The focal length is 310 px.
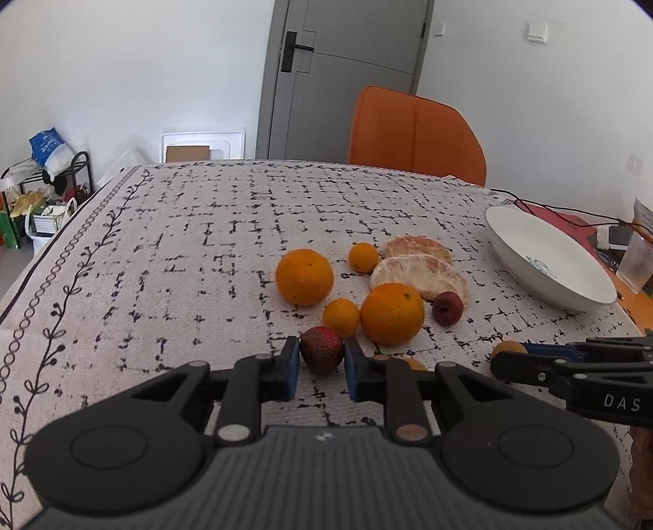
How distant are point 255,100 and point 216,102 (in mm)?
210

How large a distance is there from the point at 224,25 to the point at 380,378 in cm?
168.8

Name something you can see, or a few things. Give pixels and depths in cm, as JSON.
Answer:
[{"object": "tablecloth", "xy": [184, 253], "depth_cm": 22.6}, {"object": "dark red lychee", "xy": [321, 354], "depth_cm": 14.7}]

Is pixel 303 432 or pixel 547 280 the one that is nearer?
pixel 303 432

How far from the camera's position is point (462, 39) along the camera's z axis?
1065 mm

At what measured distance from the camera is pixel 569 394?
4.02 inches

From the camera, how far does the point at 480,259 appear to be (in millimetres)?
304

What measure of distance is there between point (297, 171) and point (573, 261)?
16.68 inches

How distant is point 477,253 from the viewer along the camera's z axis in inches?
12.25

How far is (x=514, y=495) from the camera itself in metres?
0.035

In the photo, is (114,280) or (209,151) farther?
(209,151)

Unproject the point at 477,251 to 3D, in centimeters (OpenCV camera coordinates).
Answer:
(17.6, -2.3, 31.8)

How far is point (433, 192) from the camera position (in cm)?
43.6

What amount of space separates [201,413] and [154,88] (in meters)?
1.706

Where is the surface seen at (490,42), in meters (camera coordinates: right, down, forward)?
(0.740, -1.027, 0.906)

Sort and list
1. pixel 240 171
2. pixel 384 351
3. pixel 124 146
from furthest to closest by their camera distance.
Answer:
pixel 124 146 → pixel 240 171 → pixel 384 351

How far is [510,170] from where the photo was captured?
3.241 feet

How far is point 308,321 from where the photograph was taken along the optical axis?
19.6 cm
